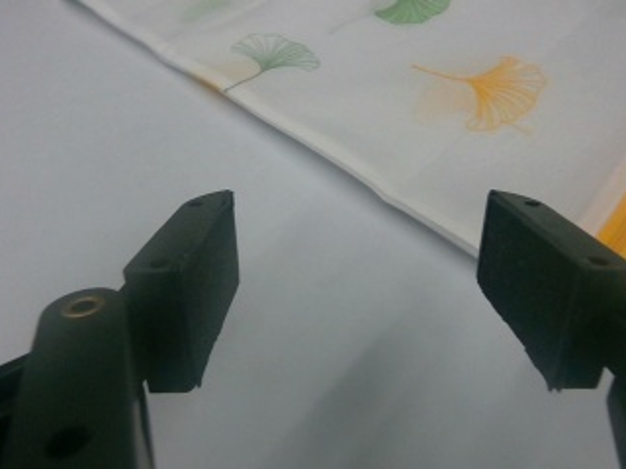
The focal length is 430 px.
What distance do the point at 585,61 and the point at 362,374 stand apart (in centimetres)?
19.3

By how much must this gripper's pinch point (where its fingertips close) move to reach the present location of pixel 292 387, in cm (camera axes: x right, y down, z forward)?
(-1.6, 5.5, 3.3)

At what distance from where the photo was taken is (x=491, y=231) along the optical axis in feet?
0.331

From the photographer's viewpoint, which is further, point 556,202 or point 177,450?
point 556,202

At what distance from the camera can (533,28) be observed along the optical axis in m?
0.226

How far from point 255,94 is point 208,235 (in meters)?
0.160

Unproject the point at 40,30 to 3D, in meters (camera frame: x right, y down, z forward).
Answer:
(-0.193, -0.145, 0.308)

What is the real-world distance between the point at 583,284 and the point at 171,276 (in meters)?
0.072

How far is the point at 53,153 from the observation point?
22.6 cm

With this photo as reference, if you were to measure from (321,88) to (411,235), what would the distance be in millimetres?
102

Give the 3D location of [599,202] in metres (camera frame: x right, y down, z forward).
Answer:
(0.114, -0.013, 0.162)

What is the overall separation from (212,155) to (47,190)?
8.1 cm

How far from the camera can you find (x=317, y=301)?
0.157 metres

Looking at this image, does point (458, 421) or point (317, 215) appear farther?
point (317, 215)

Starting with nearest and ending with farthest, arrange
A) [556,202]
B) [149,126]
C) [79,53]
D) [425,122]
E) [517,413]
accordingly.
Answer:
[517,413], [556,202], [425,122], [149,126], [79,53]

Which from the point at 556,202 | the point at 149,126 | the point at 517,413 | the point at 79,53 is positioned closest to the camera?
the point at 517,413

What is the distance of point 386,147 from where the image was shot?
195 millimetres

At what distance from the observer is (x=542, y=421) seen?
0.124 metres

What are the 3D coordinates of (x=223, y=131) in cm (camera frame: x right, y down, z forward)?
(-4.5, -5.2, 21.9)

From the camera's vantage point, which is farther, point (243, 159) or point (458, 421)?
point (243, 159)

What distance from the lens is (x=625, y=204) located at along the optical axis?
160mm

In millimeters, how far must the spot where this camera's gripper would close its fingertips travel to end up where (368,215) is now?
70

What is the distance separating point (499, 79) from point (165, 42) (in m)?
0.202

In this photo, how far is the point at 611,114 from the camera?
0.609 feet

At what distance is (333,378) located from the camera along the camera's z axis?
0.140m

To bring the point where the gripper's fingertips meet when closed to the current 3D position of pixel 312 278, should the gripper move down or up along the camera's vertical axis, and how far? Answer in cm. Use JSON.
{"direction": "down", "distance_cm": 2.1}

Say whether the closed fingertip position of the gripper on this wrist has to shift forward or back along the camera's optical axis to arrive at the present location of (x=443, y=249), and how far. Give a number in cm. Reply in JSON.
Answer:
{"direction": "forward", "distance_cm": 5.5}
